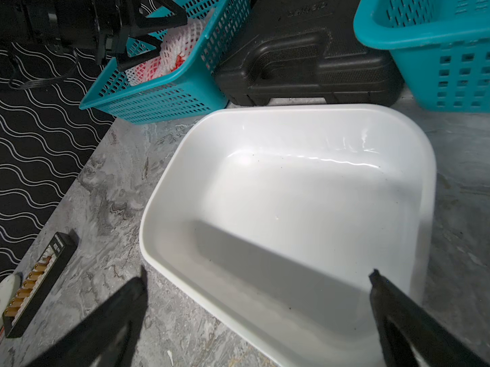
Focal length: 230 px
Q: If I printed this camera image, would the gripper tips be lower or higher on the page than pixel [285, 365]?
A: higher
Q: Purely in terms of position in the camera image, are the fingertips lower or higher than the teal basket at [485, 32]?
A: lower
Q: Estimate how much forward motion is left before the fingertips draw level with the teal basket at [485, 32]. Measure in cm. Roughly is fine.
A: about 6 centimetres
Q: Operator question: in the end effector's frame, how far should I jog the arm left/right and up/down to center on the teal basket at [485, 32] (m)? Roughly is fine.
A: right by 0.11 metres; up by 0.09 metres
